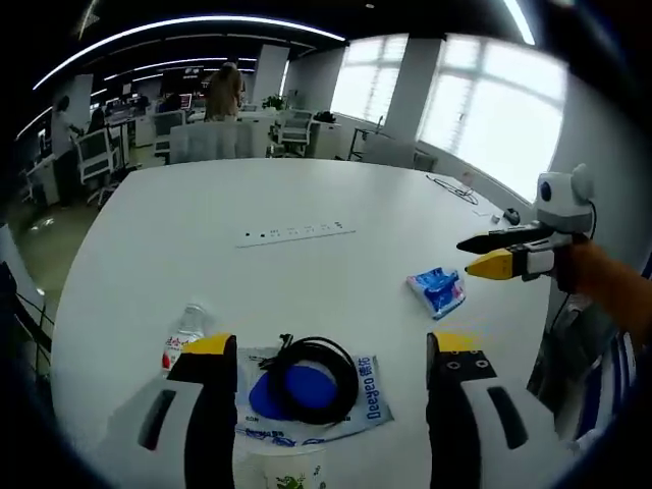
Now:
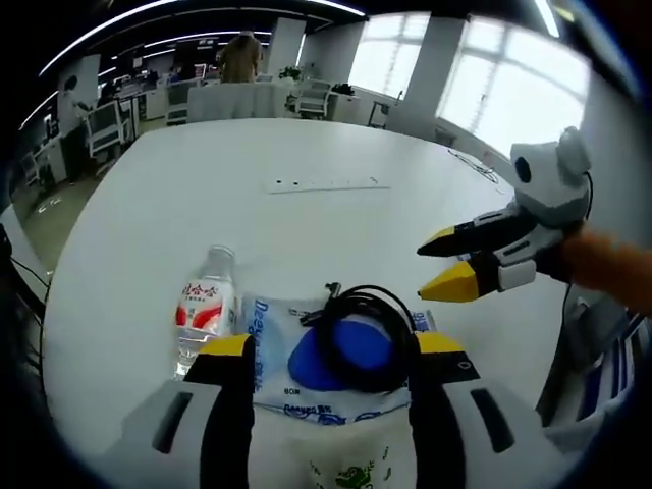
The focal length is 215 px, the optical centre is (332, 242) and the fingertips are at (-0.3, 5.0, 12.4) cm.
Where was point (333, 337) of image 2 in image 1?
[285, 379]
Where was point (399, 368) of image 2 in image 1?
[342, 406]
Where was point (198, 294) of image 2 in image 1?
[177, 345]
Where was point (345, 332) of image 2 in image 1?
[296, 375]
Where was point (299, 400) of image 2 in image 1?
[257, 426]
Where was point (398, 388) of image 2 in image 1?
[341, 421]
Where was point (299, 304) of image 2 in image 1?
[257, 351]
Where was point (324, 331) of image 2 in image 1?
[277, 375]
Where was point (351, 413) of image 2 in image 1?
[300, 438]
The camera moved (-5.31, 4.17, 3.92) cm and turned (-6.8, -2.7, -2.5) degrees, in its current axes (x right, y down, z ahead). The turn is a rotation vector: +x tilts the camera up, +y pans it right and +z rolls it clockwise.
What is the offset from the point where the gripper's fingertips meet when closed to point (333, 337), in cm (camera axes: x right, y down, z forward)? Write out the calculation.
Same point in image 1: (285, 379)
Lens distortion: too large to triangulate
Depth ~ 19.2 cm
Right of the camera ~ 0.1 cm
Down from the camera ~ 9.1 cm
From the fingertips = (right, down, depth) - fingertips = (0.1, 9.1, 19.2) - (-0.3, 5.0, 12.4) = (0.4, 4.1, 6.8) cm
Between the fingers? no
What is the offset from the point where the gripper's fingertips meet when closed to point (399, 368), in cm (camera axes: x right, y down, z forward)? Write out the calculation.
Same point in image 1: (342, 406)
Lens distortion: too large to triangulate
Depth ~ 18.0 cm
Right of the camera ~ 6.8 cm
Down from the camera ~ 12.6 cm
From the fingertips = (right, down, depth) - fingertips = (6.8, 12.6, 18.0) - (-0.3, 5.0, 12.4) = (7.1, 7.6, 5.6) cm
Between the fingers? no
